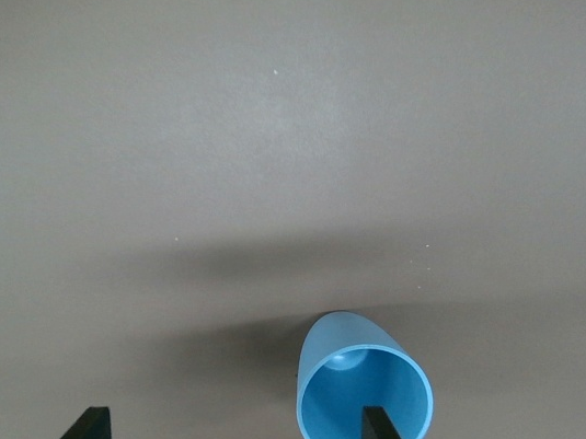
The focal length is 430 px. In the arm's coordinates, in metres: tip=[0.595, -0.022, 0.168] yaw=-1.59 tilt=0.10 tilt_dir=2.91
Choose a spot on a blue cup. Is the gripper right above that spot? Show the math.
Blue cup: at (354, 368)
Spot straight below the gripper: (256, 291)
Offset right in the picture ≈ 0.079 m
Offset up in the picture ≈ -0.068 m
Picture right, in the arm's axes = (cos(yaw), sin(yaw)) = (cos(-1.59), sin(-1.59)) = (-0.019, -1.000)
Picture up, in the arm's axes = (-sin(yaw), cos(yaw)) = (1.000, -0.019)
Move = offset right × picture right + offset up × picture up = 0.079 × (-0.019, -1.000) + (-0.068) × (1.000, -0.019) = (-0.070, -0.078) m
Goal = tip + move = (0.595, -0.022) + (-0.070, -0.078) = (0.525, -0.100) m
Length of the move = √((-0.070)² + (-0.078)²) = 0.105 m
Lined up (within 0.02 m)? 0.105 ≥ 0.02, so no
